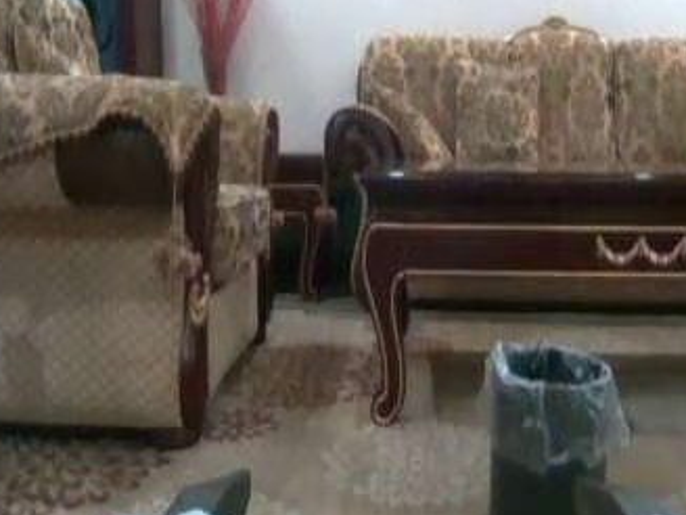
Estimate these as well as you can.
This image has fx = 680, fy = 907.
Q: How far is the armchair @ 15,250 from me, looking through this camera? I need it in centimeters. Number only.
A: 166
Q: How far is the table @ 684,229 from me, looking through this camera? I need it in centimeters. Number only.
A: 168
Q: How far is the bin @ 553,428 from me, looking through this camera? I need it in centimeters. Number only.
A: 115
Q: How far is pixel 599,15 from me, looking through this camera? I need it in centimeters. Number only.
A: 358
Q: How far is pixel 103,317 from me, looking through this camera? I need it in centimeters. Number only.
A: 163
